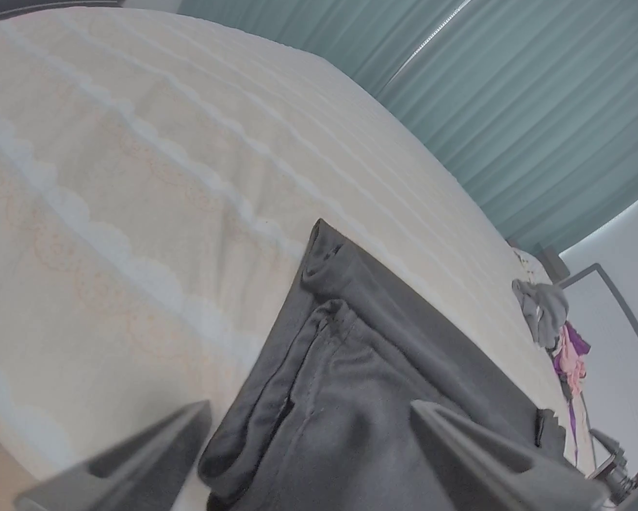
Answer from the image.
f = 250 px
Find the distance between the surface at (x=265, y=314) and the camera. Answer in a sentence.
The camera is separated from the surface at (x=265, y=314) by 12.4 centimetres.
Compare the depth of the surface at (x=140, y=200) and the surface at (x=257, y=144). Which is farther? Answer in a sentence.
Between the surface at (x=140, y=200) and the surface at (x=257, y=144), the greater distance from the camera belongs to the surface at (x=257, y=144).
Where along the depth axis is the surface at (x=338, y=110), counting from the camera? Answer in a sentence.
From where the picture was taken, the surface at (x=338, y=110) is about 45.6 centimetres away.
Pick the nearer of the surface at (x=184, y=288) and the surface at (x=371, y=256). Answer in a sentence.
Of the surface at (x=184, y=288) and the surface at (x=371, y=256), the lower depth value goes to the surface at (x=184, y=288).
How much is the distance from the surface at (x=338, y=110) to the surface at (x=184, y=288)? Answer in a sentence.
The distance of the surface at (x=338, y=110) from the surface at (x=184, y=288) is about 46.8 centimetres.
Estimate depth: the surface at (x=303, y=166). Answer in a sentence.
In this image, the depth of the surface at (x=303, y=166) is roughly 23.6 centimetres.
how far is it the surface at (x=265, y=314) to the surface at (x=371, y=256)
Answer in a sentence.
The direct distance between the surface at (x=265, y=314) and the surface at (x=371, y=256) works out to 11.3 centimetres.
